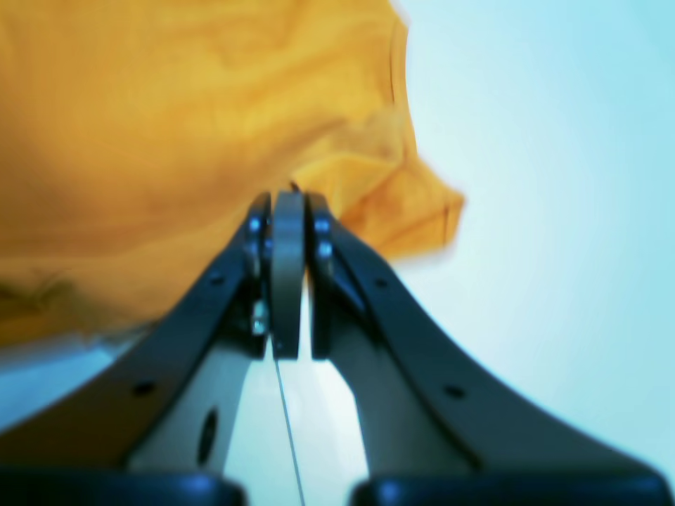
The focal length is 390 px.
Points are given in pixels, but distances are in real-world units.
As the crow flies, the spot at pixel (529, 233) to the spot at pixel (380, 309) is 8.7 inches.
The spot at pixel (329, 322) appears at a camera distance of 3.7 inches.
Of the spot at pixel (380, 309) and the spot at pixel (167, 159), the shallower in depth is the spot at pixel (380, 309).
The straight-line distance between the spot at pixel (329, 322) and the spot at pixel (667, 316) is 11.5 inches.
